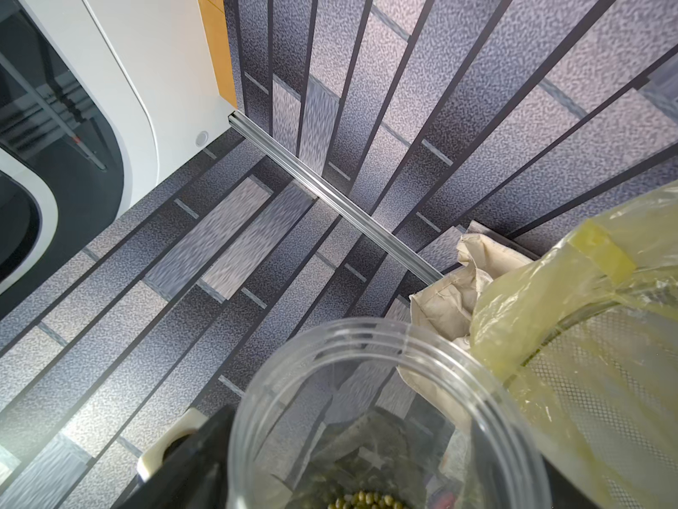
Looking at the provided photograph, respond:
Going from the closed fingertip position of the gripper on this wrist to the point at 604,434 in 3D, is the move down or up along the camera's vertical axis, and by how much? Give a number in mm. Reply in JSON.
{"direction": "down", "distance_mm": 79}

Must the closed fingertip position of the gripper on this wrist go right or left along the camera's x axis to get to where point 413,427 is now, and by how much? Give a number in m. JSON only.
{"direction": "right", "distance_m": 0.017}

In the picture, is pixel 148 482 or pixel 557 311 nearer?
pixel 148 482

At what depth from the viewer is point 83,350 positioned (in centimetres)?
60.3

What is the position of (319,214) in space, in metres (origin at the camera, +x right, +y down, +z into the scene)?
(-0.053, -0.106, 0.817)

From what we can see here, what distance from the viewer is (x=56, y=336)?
1.968 ft

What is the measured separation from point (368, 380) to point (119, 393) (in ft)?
2.37

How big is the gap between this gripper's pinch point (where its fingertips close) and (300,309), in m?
0.64

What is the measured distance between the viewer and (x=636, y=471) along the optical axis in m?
0.21

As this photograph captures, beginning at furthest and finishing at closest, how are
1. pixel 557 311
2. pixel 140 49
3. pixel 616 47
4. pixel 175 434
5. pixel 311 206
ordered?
pixel 140 49 > pixel 311 206 > pixel 616 47 > pixel 557 311 > pixel 175 434

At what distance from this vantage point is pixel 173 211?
72.2cm

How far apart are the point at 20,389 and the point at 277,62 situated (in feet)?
2.56

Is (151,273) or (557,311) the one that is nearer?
(557,311)

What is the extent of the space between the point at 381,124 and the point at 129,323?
2.172 feet

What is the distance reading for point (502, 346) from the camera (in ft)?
0.68

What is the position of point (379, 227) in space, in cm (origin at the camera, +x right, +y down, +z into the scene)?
(11.9, -7.3, 81.1)

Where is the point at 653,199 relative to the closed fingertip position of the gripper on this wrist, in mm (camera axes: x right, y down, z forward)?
(154, -77, 42)

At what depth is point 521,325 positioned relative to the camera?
0.643ft

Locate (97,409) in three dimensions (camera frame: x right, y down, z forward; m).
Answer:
(-0.477, 0.286, 0.583)

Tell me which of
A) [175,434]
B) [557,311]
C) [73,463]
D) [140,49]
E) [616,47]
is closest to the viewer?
[175,434]

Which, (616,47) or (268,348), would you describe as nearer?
(616,47)

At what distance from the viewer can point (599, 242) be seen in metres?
0.16

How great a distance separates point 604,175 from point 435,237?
1.145 feet

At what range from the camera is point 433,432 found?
8.0 cm

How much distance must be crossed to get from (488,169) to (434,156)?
100 mm

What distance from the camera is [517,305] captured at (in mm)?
192

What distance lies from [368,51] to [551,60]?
269mm
